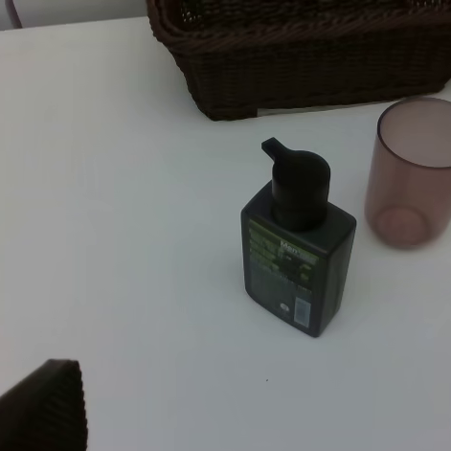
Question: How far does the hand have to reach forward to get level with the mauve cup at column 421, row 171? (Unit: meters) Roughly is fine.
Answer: Around 0.25 m.

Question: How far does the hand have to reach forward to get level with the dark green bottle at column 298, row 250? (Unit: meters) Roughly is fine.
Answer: Around 0.20 m.

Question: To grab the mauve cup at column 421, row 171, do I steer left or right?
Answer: Right.

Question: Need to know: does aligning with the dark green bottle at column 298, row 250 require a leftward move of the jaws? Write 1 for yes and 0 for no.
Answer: 0

